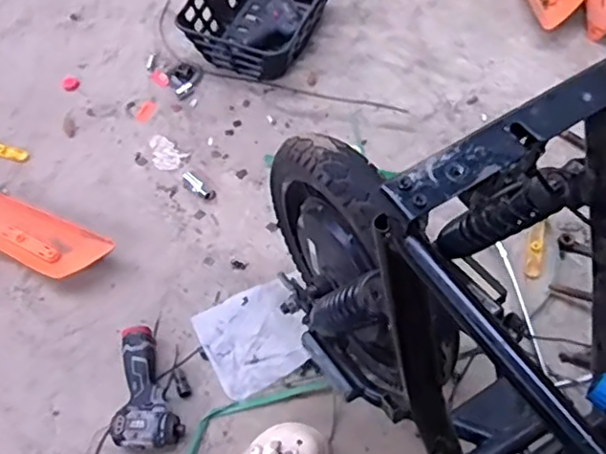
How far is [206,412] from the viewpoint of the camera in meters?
0.988

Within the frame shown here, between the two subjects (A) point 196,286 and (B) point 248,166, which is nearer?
(A) point 196,286

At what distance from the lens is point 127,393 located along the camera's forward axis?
0.974m

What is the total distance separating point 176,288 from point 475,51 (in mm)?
880

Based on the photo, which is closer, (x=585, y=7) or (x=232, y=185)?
(x=232, y=185)

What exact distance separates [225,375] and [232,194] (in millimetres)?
404

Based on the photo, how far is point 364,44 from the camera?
150.9 centimetres

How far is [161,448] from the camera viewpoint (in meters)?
0.946

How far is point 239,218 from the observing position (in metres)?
1.225

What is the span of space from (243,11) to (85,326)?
89.1cm

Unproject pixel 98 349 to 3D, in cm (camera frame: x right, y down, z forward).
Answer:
(-37.6, 22.6, 105.7)

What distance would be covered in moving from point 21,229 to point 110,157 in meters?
0.252

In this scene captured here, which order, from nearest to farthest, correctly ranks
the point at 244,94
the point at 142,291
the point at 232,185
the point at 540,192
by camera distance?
the point at 540,192 → the point at 142,291 → the point at 232,185 → the point at 244,94

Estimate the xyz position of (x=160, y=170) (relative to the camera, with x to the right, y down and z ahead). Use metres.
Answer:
(-0.309, -0.117, 1.291)

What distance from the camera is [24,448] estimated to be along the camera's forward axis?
0.963 m

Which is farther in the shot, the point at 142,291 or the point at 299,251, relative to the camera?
the point at 142,291

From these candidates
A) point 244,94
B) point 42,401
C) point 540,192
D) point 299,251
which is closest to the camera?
point 540,192

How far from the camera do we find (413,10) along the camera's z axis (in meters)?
1.581

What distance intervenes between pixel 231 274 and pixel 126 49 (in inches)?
28.00

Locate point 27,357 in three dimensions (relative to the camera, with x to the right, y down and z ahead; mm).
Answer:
(-510, 242, 1052)

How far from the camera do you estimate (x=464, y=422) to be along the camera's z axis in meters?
0.670

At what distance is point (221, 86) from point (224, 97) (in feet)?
0.133

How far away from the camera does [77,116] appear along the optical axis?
4.522 ft
